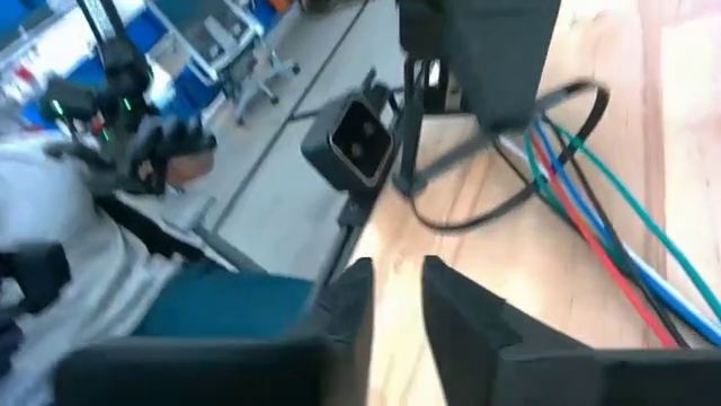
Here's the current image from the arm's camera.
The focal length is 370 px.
**Question:** Is the spot at pixel (490, 314) further away from the camera than the spot at pixel (55, 319)? Reply YES or NO.
**Answer:** NO.

**Question:** In the actual world, the spot at pixel (112, 156) is how far from the spot at pixel (273, 282) in cm?
**Answer:** 29.4 centimetres.

**Question:** Determine whether the spot at pixel (356, 34) is positioned farther from the camera than the spot at pixel (259, 311). Reply YES or NO.
**Answer:** YES.

